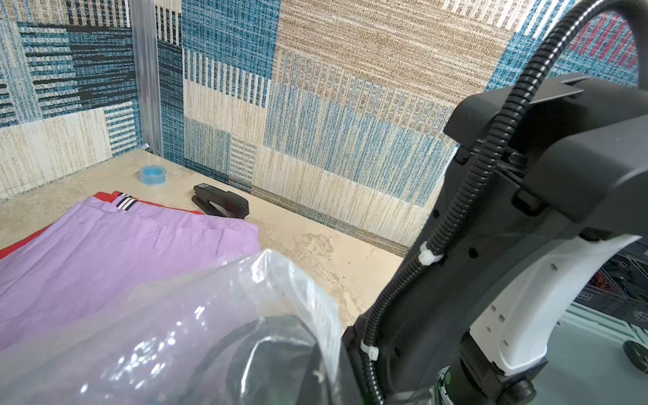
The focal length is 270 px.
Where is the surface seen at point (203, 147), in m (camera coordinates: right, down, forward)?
(-0.318, -0.136, 0.728)

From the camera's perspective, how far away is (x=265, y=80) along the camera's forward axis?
0.596 m

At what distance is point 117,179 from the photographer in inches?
23.55

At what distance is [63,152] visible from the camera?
0.562 meters

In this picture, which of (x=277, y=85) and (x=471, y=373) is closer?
(x=471, y=373)

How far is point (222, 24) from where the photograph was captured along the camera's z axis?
22.59 inches

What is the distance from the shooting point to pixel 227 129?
681 millimetres

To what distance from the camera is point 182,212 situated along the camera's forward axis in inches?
18.68

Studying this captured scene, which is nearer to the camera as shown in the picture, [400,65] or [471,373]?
[471,373]

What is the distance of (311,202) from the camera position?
2.260ft

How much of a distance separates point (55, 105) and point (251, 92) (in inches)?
14.30

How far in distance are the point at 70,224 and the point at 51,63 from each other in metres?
0.309

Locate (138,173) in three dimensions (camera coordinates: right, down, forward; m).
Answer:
(-0.422, -0.063, 0.631)

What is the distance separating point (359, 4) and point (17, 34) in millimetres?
558

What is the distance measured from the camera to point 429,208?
60.0 cm

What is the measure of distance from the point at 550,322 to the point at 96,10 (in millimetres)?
836

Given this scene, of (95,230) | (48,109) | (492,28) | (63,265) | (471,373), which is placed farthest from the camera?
(48,109)

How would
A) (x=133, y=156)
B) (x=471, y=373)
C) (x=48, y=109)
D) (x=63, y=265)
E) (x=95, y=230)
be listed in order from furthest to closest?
(x=133, y=156)
(x=48, y=109)
(x=95, y=230)
(x=63, y=265)
(x=471, y=373)

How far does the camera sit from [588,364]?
0.498m

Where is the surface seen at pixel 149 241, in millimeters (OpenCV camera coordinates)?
(-260, 55, 414)

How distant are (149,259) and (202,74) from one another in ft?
1.418

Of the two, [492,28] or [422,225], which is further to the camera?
[422,225]

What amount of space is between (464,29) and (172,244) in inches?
22.50
